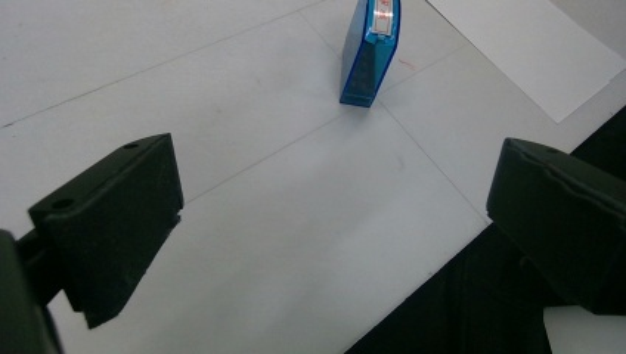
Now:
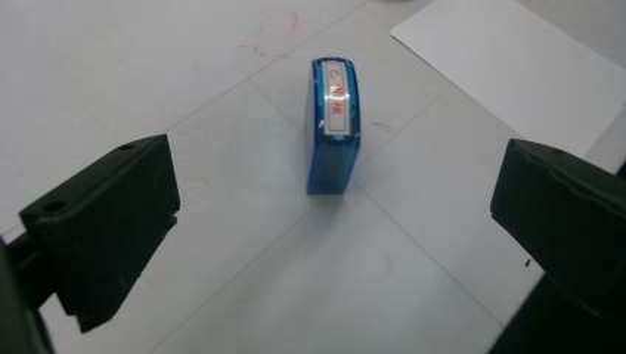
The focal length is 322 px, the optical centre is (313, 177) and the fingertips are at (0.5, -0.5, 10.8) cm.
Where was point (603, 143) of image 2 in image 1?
[588, 106]
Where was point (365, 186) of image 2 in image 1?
[388, 105]
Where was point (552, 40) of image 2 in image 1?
[562, 24]
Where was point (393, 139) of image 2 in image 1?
[415, 75]
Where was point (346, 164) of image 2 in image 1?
[378, 73]
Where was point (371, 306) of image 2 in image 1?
[383, 191]
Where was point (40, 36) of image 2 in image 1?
out of view
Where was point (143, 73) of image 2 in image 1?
out of view
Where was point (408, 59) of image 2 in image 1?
[435, 18]
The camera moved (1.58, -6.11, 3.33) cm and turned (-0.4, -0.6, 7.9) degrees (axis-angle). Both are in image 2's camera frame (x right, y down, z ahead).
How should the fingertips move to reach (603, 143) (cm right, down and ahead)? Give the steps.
Same point in image 1: (588, 106)
Lens distortion: small
Corrected for the turn = (588, 106) rotated by (0.4, 0.6, -7.9) degrees = (582, 65)
Parallax in y = 65 - 143 = -78 px
Pixels from centre = 65 - 177 = -112 px
Depth = (focal length * move down - pixels from centre * move ahead) / parallax = (322 * (-6.11) - (-112) * 3.33) / (-78) = (-1967.42 - (-372.96)) / (-78) = -1594.46 / (-78) = 20.4 cm
Right of the camera: about 18.6 cm
Down from the camera: about -2.2 cm
Offset = (right, down, depth) - fingertips = (18.6, -2.2, 20.4) - (0.5, -0.5, 10.8) = (18.1, -1.7, 9.6) cm
Between the fingers? no
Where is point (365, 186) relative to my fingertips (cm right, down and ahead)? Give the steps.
Same point in image 1: (388, 105)
Lens distortion: small
Corrected for the turn = (388, 105) rotated by (0.4, 0.6, -7.9) degrees = (381, 93)
Parallax in y = 93 - 186 = -93 px
Pixels from centre = 93 - 177 = -84 px
Depth = (focal length * move down - pixels from centre * move ahead) / parallax = (322 * (-6.11) - (-84) * 3.33) / (-93) = (-1967.42 - (-279.72)) / (-93) = -1687.7 / (-93) = 18.1 cm
Right of the camera = (x - centre x) * depth / focal length = (365 - 313) * 18.1 / 322 = 2.9 cm
Down from the camera = (y - centre y) * depth / focal length = (186 - 177) * 18.1 / 322 = 0.5 cm
Offset = (right, down, depth) - fingertips = (2.9, 0.5, 18.1) - (0.5, -0.5, 10.8) = (2.4, 1.0, 7.3) cm
Between the fingers? no
